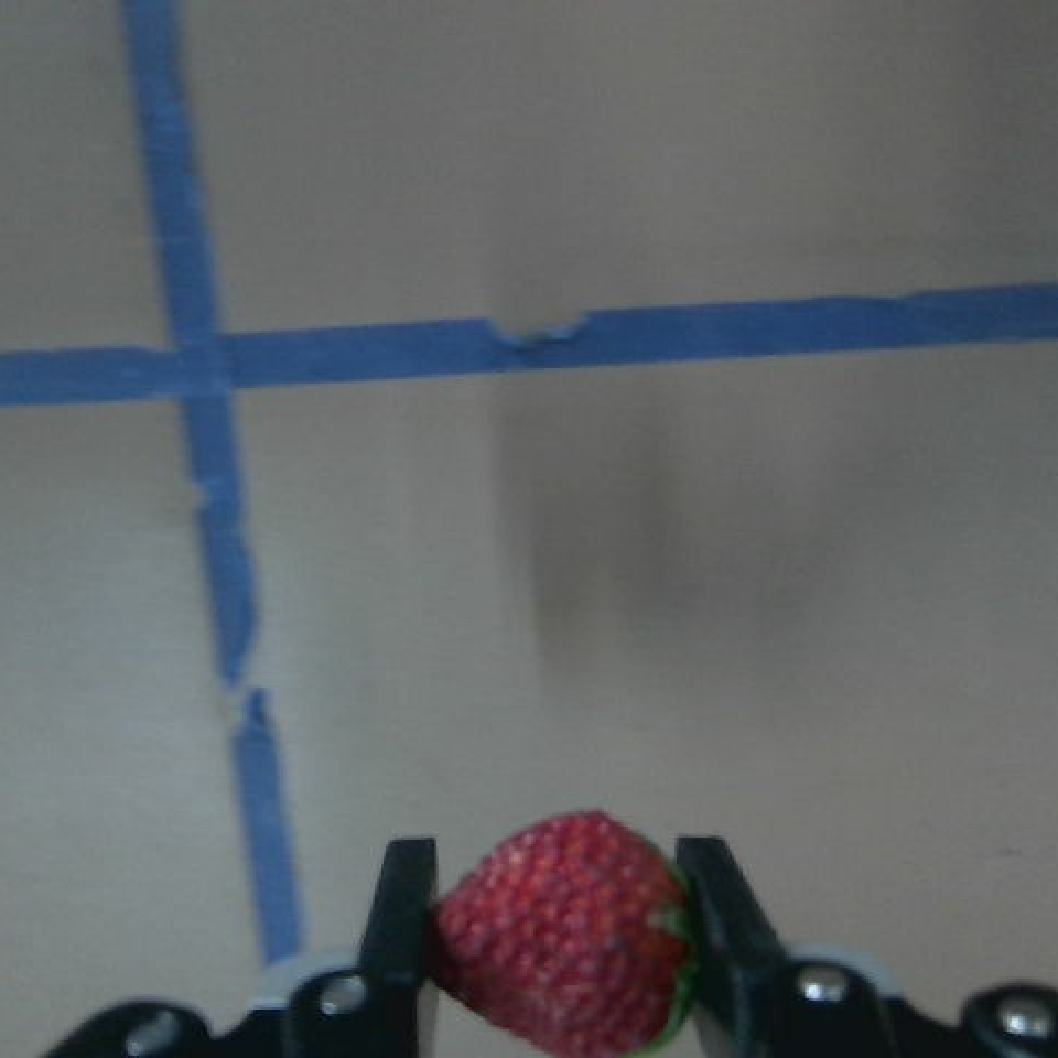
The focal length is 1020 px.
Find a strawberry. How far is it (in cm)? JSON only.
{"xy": [565, 937], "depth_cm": 12.4}
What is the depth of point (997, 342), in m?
0.179
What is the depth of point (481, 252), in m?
0.178
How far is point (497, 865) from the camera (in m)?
0.133
